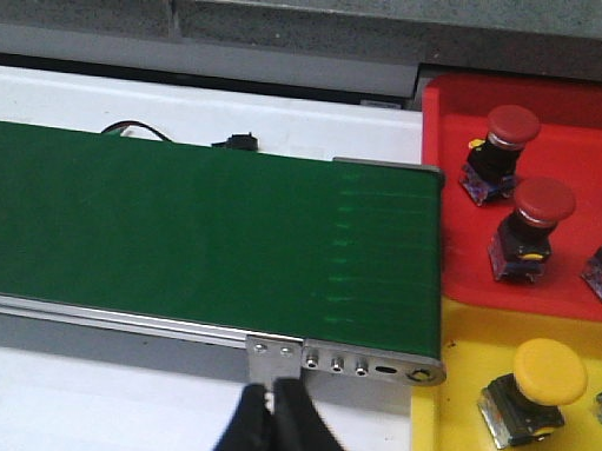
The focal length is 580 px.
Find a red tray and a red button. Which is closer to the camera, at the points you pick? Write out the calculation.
Red tray: pixel (591, 144), depth ≈ 52.0 cm
Red button: pixel (513, 124), depth ≈ 42.1 cm
Depths: 42.1 < 52.0
Closer to the camera: red button
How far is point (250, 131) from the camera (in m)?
0.540
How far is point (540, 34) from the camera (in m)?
0.464
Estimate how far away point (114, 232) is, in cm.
37.6
